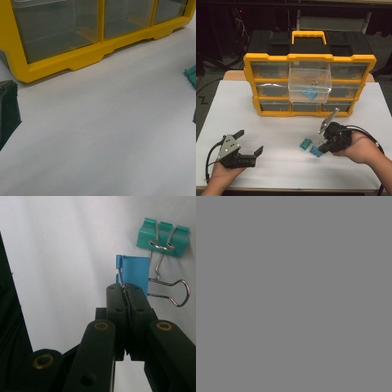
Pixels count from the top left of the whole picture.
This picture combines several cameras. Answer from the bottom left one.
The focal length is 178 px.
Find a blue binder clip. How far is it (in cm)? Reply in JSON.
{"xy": [134, 272], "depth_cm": 12.9}
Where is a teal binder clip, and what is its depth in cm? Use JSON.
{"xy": [162, 236], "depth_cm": 14.6}
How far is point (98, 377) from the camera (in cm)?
5.0
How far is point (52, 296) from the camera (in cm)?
18.1
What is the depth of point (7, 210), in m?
0.196
